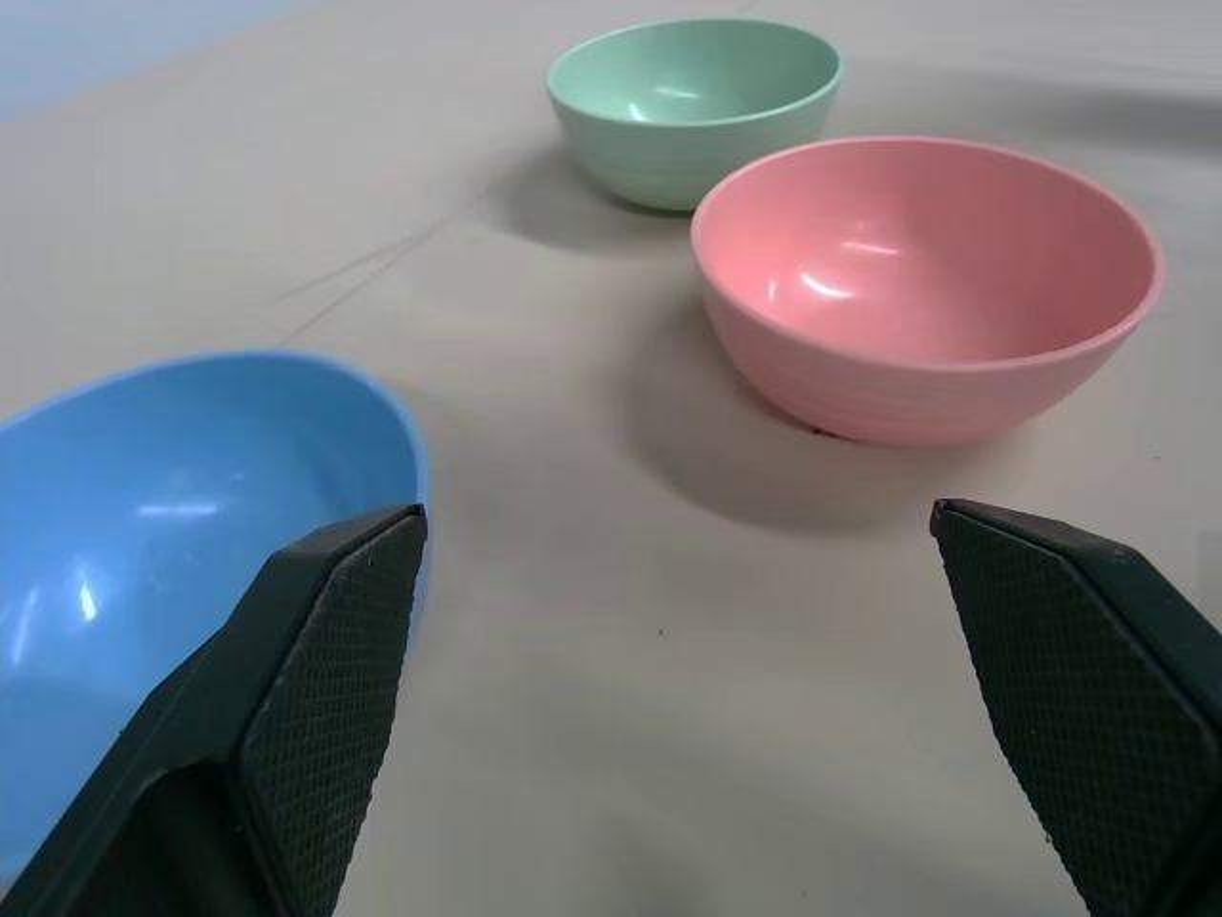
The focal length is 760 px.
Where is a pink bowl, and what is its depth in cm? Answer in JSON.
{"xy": [925, 285], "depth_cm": 26.9}
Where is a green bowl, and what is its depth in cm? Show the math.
Pixel: (692, 106)
Edge pixels: (574, 152), (833, 49)
Apparent span = sqrt((833 - 574)**2 + (152 - 49)**2) = 279 px
Physical span ~ 12.6 cm
Depth = focal length * physical span / apparent span = 760 * 12.6 / 279 = 34.3 cm
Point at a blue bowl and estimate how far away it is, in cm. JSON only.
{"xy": [174, 574], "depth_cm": 21.5}
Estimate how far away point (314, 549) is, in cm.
7.8
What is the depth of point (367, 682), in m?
0.079
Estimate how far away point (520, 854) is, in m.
0.164
